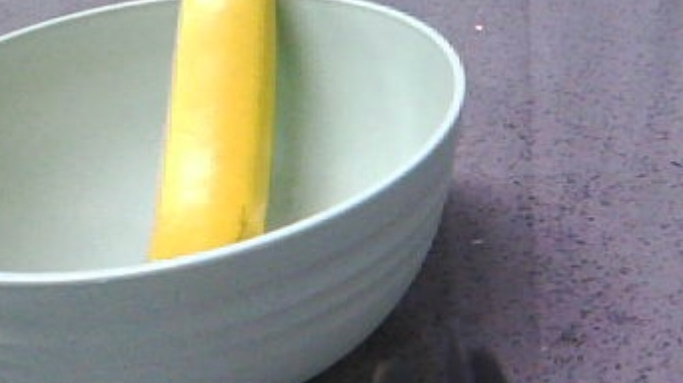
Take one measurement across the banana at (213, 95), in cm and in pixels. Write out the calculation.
Actual span ≈ 3.7 cm
Edge pixels: (173, 90), (274, 103)
Span in pixels = √((274 − 173)² + (103 − 90)²) = 102 px
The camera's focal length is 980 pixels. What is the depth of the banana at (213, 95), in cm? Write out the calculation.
Depth = focal length × actual span / span in pixels = 980 × 3.7 / 102 = 35.5 cm
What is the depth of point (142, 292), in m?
0.24
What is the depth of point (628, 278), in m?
0.39
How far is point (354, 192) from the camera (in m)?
0.40
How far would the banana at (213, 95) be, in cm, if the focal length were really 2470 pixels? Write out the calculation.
Depth = focal length × actual span / span in pixels = 2470 × 3.7 / 102 = 89.6 cm
